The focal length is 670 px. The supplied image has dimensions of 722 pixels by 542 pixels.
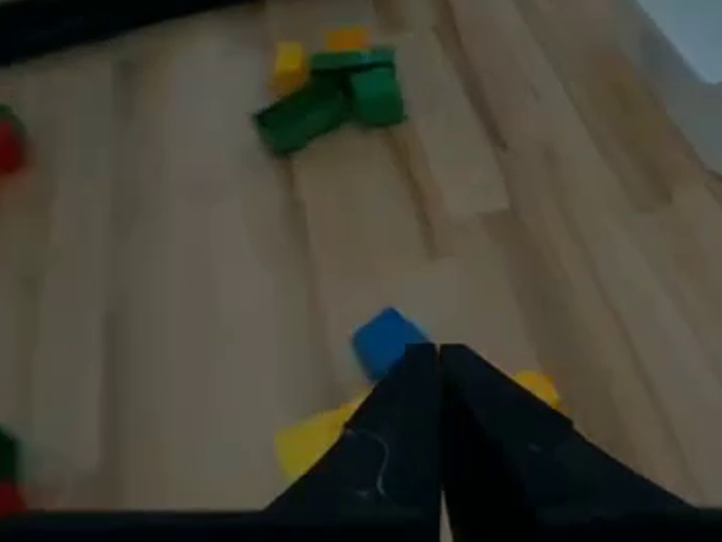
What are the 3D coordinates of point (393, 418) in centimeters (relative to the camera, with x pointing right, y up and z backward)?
(0.4, -1.7, -7.8)

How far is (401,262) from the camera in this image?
1.368 ft

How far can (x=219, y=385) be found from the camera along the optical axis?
0.389 metres

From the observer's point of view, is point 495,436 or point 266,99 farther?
point 266,99

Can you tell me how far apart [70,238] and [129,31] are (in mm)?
239

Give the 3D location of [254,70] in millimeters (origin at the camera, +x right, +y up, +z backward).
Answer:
(-88, 167, -550)

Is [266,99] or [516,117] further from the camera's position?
[266,99]

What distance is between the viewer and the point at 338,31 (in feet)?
1.695

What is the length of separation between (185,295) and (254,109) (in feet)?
0.565

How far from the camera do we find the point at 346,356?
387 millimetres

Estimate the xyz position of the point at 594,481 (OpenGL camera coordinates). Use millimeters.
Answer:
(22, -20, -62)

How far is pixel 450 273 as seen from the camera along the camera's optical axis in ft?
1.335

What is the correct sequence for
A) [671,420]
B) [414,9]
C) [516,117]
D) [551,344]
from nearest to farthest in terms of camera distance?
[671,420] → [551,344] → [516,117] → [414,9]

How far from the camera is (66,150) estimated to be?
53.0 centimetres

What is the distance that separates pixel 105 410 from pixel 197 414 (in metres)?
0.058

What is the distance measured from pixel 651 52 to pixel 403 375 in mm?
432

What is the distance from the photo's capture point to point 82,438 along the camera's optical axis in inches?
15.12

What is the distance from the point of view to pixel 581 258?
0.398m

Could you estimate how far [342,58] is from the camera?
0.490 meters

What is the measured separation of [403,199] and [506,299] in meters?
0.102

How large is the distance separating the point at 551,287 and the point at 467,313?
5.2 centimetres

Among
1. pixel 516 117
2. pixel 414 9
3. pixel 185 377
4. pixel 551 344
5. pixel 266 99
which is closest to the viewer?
pixel 551 344

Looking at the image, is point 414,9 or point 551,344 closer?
point 551,344
